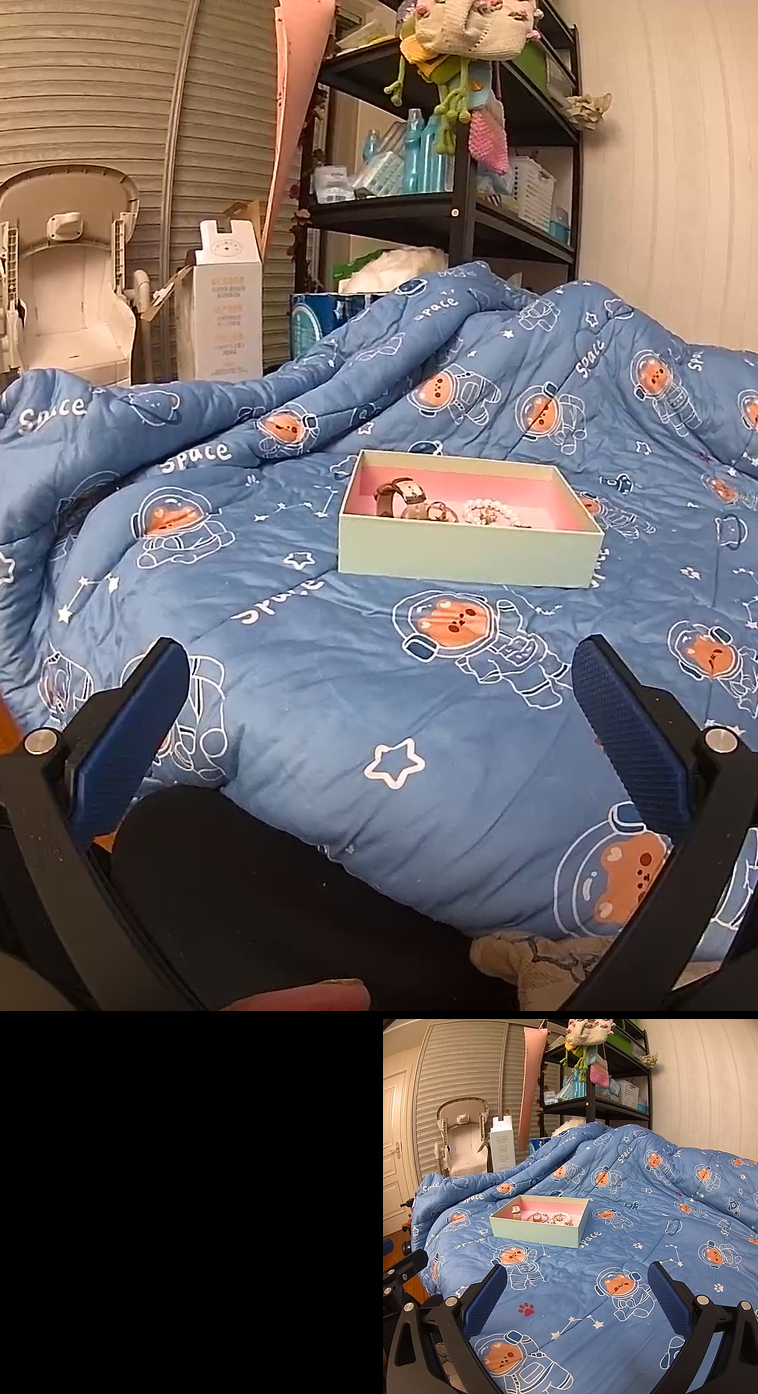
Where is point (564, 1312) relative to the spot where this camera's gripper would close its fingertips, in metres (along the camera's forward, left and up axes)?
(0.068, 0.015, -0.092)

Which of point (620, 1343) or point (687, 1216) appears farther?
point (687, 1216)

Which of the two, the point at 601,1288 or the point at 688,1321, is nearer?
the point at 688,1321

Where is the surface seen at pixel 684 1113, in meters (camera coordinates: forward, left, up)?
(1.045, -0.884, 0.753)

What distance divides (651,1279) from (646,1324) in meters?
0.132

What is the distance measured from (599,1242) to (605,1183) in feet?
0.883

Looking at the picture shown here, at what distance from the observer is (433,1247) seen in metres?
0.338

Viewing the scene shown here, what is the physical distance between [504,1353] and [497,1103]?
182.9 centimetres

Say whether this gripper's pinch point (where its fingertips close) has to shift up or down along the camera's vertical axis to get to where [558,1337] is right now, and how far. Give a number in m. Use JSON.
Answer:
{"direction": "down", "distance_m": 0.106}

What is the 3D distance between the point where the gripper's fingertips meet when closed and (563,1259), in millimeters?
178

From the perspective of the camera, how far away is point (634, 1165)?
0.565 metres

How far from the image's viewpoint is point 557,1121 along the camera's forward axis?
1.968m

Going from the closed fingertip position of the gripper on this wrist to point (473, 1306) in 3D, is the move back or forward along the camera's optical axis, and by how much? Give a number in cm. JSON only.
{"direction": "back", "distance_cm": 6.5}

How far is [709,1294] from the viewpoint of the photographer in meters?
0.188

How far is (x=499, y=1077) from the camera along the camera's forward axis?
4.263 ft

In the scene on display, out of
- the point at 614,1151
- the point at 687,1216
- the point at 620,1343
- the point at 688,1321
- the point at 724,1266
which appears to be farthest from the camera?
the point at 614,1151

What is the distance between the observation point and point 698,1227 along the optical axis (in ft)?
1.119

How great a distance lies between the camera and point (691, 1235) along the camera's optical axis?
329 mm

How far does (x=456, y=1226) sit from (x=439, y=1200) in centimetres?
12.7

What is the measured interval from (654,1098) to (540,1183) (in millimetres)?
1323

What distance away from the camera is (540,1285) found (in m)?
0.240

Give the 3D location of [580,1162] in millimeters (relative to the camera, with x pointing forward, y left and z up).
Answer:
(568, -31, 143)

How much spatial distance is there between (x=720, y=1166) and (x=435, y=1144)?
1.760 meters

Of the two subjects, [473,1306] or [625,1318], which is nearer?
[473,1306]

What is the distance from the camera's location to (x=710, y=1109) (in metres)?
0.853

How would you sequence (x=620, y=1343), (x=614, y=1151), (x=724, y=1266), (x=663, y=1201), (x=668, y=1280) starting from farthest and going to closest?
(x=614, y=1151)
(x=663, y=1201)
(x=724, y=1266)
(x=620, y=1343)
(x=668, y=1280)

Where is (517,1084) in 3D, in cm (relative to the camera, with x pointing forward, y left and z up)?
(146.9, 56.0, 127.7)
